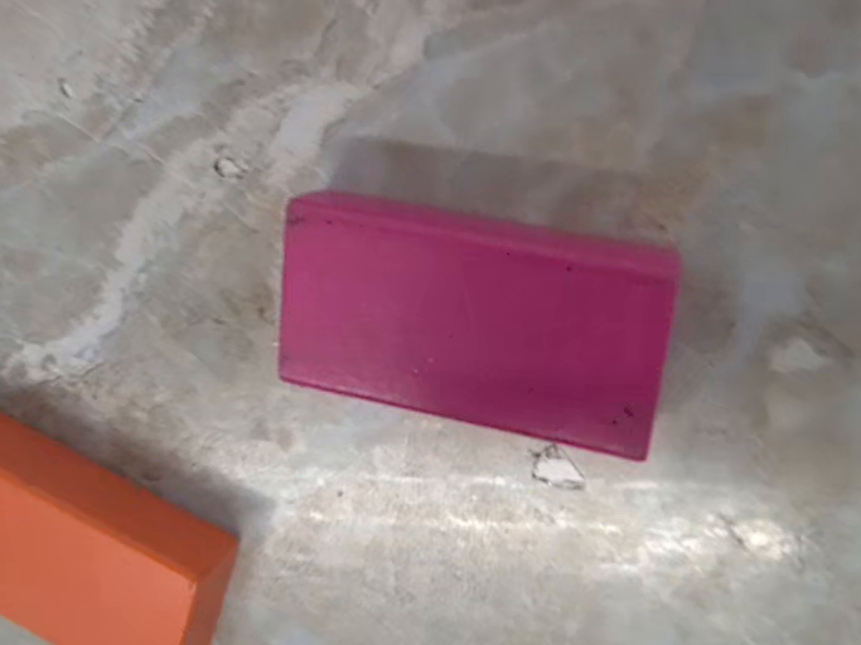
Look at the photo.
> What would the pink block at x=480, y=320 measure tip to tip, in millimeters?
60
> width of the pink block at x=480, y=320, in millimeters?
30
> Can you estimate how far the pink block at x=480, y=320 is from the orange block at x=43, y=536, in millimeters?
96
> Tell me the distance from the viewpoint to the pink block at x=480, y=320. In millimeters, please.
129
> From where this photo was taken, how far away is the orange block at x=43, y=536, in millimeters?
159
